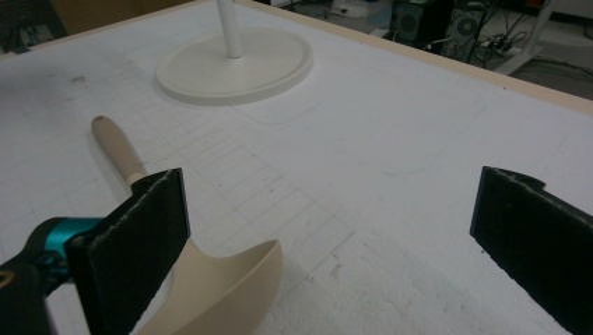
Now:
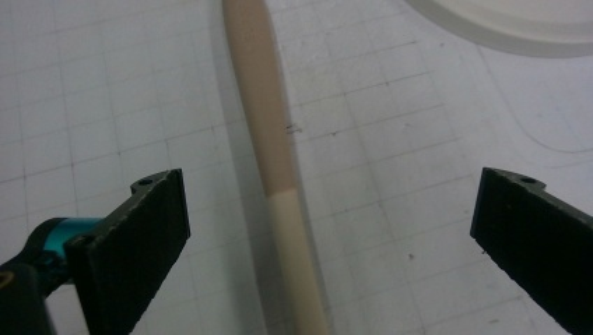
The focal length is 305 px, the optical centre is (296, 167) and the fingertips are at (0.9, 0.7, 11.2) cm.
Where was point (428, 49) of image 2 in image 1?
[207, 114]
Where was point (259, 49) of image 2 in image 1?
[114, 136]
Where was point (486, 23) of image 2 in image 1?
[226, 95]
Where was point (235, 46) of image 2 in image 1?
[101, 140]
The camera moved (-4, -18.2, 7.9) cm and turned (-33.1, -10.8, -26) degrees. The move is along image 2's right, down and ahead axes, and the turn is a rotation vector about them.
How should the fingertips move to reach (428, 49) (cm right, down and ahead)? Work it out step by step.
Match in image 1: (207, 114)
Lens distortion: small
Without the rotation = (207, 114) rotated by (33.1, 10.8, 26) degrees = (337, -141)
Shift in y = -141 - 49 = -190 px
Pixels from centre = -141 - 167 = -308 px
Depth = (focal length · move down - pixels from centre · move ahead) / shift = (305 · (-18.2) - (-308) · 7.9) / (-190) = (-5551 - (-2433.2)) / (-190) = -3117.8 / (-190) = 16.4 cm
Right of the camera = (x - centre x) · depth / focal length = (428 - 296) · 16.4 / 305 = 7.1 cm
Down from the camera = (y - centre y) · depth / focal length = (49 - 167) · 16.4 / 305 = -6.3 cm
From the fingertips = (right, down, depth) - fingertips = (7.1, -6.3, 16.4) - (0.9, 0.7, 11.2) = (6.2, -7.0, 5.2) cm
If I closed now, would that point be between the fingertips? no
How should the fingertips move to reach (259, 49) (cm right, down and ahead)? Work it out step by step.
Match in image 1: (114, 136)
Lens distortion: small
Without the rotation = (114, 136) rotated by (33.1, 10.8, 26) degrees = (221, -154)
Shift in y = -154 - 49 = -203 px
Pixels from centre = -154 - 167 = -321 px
Depth = (focal length · move down - pixels from centre · move ahead) / shift = (305 · (-18.2) - (-321) · 7.9) / (-203) = (-5551 - (-2535.9)) / (-203) = -3015.1 / (-203) = 14.9 cm
Right of the camera = (x - centre x) · depth / focal length = (259 - 296) · 14.9 / 305 = -1.8 cm
Down from the camera = (y - centre y) · depth / focal length = (49 - 167) · 14.9 / 305 = -5.8 cm
From the fingertips = (right, down, depth) - fingertips = (-1.8, -5.8, 14.9) - (0.9, 0.7, 11.2) = (-2.7, -6.5, 3.7) cm
If I closed now, would that point be between the fingertips? no
